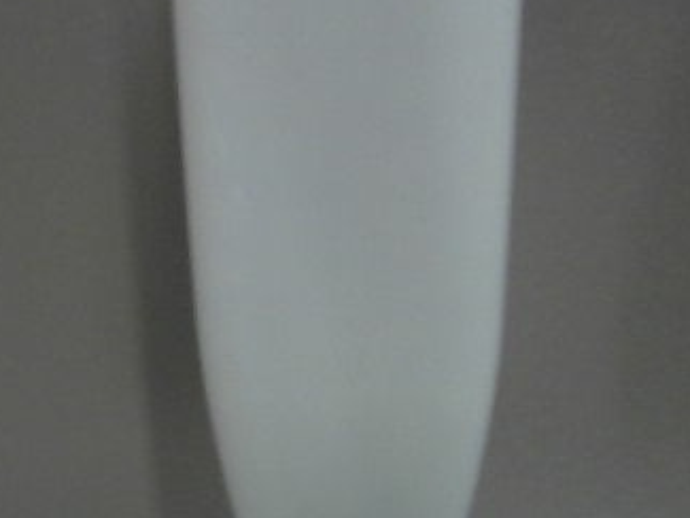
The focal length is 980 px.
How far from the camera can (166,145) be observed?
23.0 cm

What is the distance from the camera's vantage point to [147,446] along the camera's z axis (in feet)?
0.816

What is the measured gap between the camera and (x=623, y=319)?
242 millimetres

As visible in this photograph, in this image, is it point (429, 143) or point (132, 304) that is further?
point (132, 304)

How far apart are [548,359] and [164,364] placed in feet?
0.310

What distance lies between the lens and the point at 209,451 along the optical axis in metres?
0.250

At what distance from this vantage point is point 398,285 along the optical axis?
10.8 cm

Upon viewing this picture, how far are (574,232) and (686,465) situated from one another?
0.066 m

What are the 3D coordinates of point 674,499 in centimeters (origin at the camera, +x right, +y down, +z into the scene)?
(8.1, 6.0, 25.3)

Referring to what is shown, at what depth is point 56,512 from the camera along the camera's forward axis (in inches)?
10.00

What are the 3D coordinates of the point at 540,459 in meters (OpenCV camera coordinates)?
(0.048, 0.050, 0.251)

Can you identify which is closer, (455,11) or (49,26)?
(455,11)

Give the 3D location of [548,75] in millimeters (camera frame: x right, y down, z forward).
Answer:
(46, -42, 228)

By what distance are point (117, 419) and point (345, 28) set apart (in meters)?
0.170

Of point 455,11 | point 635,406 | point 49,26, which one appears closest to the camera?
point 455,11

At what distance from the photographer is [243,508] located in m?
0.118

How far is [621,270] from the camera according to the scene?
0.239 metres

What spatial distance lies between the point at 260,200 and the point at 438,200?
1.9 cm

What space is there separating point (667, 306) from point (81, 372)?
0.472 feet

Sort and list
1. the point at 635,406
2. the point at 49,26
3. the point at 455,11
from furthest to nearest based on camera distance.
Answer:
1. the point at 635,406
2. the point at 49,26
3. the point at 455,11

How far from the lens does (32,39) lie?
0.224 m

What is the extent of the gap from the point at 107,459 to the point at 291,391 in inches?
6.09
